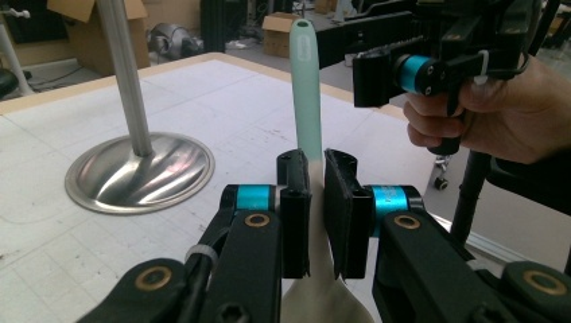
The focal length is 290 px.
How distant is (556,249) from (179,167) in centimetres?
157.9

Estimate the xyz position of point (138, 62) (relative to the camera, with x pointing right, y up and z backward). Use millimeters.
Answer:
(-1099, 737, -2164)

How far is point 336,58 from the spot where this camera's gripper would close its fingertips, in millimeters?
109

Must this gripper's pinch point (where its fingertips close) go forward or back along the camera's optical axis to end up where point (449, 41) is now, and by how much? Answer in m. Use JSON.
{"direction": "forward", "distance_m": 0.020}

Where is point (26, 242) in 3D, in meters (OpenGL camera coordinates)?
(-0.208, -0.065, -0.233)

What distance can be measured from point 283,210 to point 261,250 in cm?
2.1

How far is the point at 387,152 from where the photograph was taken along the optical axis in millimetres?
411

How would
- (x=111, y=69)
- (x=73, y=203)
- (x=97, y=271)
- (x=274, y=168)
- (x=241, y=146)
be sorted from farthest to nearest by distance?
(x=111, y=69) > (x=241, y=146) > (x=274, y=168) > (x=73, y=203) > (x=97, y=271)

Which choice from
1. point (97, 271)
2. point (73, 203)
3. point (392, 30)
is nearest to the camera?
point (392, 30)

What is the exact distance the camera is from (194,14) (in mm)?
3111

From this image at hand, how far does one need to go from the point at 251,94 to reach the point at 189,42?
221.9 cm

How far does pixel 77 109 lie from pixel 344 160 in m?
0.456

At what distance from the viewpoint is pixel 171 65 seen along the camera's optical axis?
1.997 ft

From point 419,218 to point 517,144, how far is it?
22.6 centimetres

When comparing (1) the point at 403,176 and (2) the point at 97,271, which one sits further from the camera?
(1) the point at 403,176

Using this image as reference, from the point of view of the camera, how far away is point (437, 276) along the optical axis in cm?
5.2

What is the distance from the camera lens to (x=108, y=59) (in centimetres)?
202.1

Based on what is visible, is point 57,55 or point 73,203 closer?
point 73,203

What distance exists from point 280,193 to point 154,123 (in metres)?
0.377

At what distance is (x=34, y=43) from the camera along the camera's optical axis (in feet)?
7.045

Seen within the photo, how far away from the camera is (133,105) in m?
0.278

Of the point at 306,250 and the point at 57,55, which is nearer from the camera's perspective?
the point at 306,250

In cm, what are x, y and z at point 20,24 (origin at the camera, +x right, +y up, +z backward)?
(-188.8, 97.5, -207.6)

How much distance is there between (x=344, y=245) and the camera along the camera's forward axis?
0.080 meters

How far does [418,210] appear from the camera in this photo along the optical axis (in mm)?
79

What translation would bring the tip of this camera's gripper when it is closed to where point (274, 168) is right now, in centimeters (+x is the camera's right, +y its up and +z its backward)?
(-2.3, -0.1, -23.4)

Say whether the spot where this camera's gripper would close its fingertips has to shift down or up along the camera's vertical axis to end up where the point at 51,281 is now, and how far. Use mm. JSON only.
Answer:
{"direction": "down", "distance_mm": 80}
